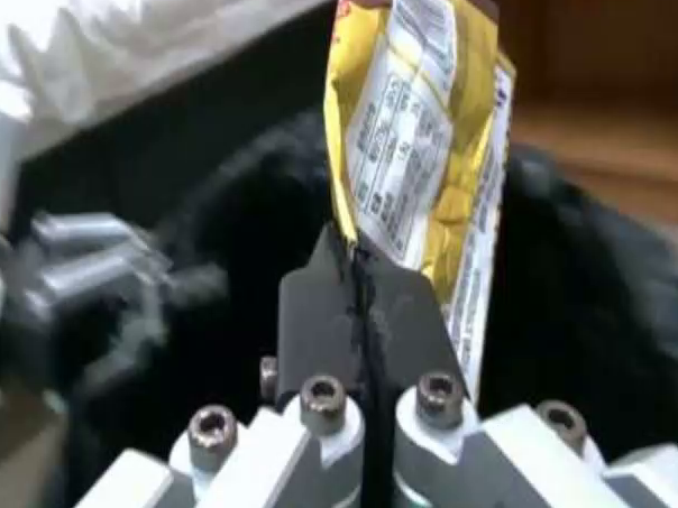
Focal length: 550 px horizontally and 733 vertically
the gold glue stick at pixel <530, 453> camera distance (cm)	Not visible.
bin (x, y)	<611, 304>
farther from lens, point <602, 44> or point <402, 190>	point <602, 44>
